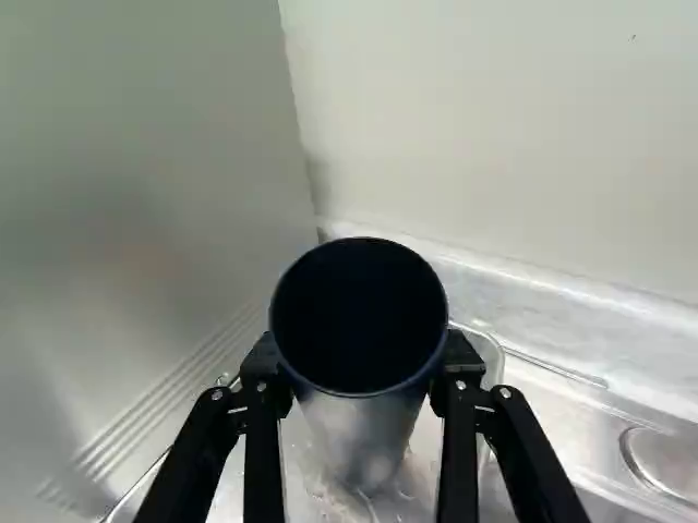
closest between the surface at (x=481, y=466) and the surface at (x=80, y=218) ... surface at (x=80, y=218)
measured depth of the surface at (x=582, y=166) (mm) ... 216
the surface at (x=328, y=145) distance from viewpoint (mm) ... 322
